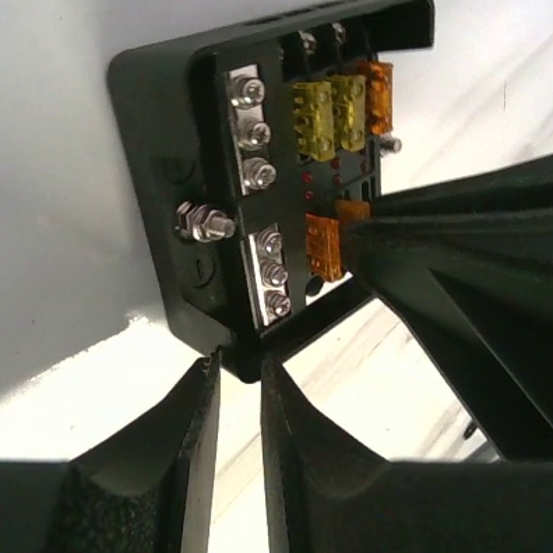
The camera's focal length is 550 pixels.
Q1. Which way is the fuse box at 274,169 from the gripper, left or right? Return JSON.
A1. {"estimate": "right"}

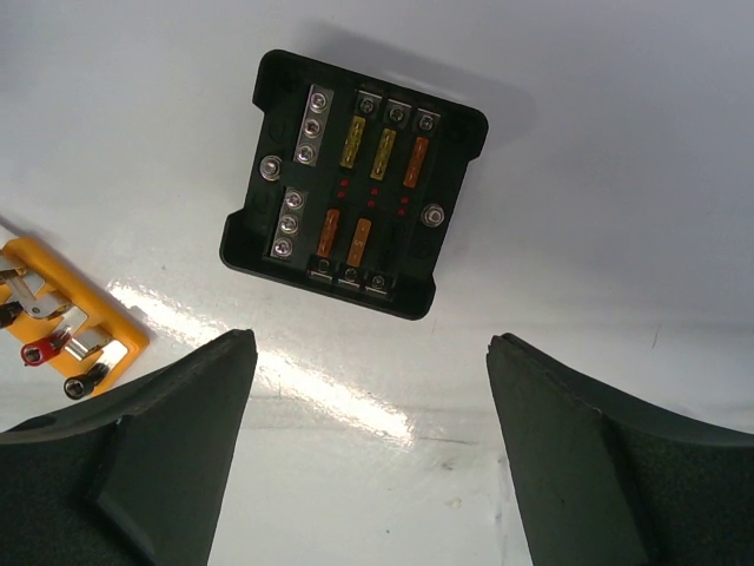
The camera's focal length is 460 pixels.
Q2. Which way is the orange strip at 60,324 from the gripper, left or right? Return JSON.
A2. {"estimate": "left"}

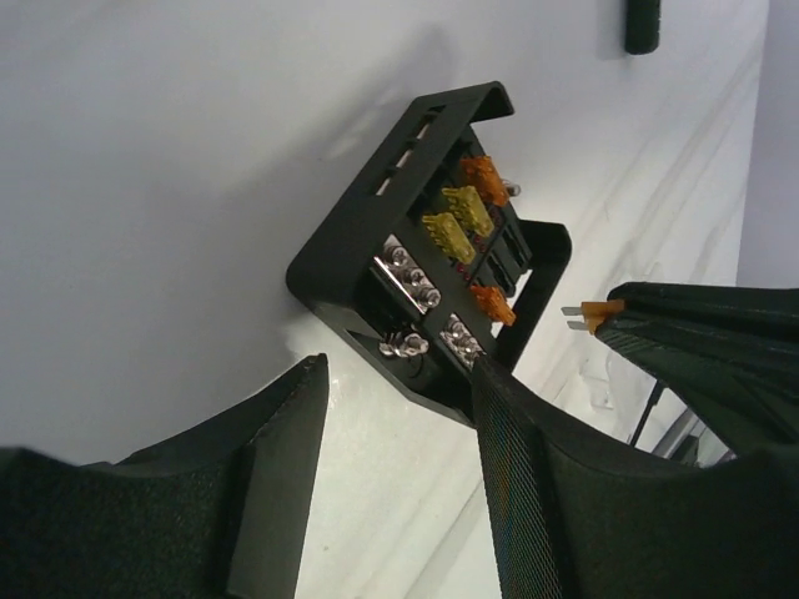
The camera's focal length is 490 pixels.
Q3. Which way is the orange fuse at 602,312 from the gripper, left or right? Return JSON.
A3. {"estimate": "right"}

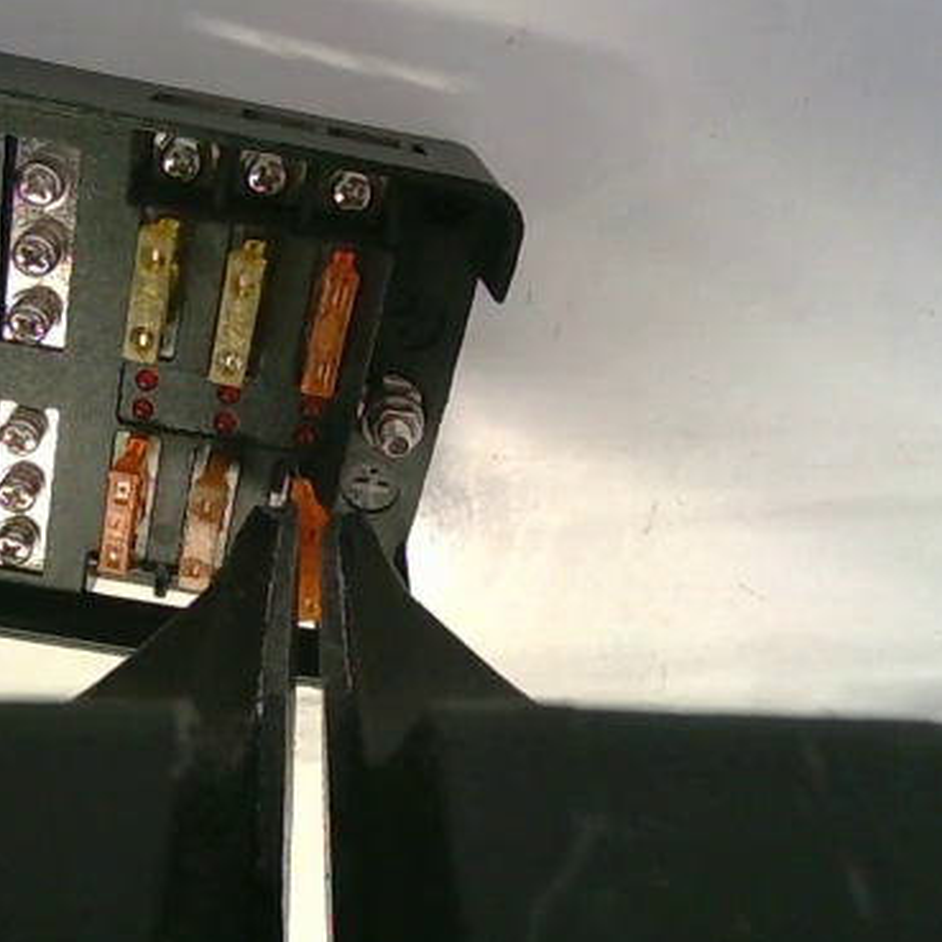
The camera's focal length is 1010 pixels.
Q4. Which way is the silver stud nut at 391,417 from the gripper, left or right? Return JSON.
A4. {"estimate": "right"}

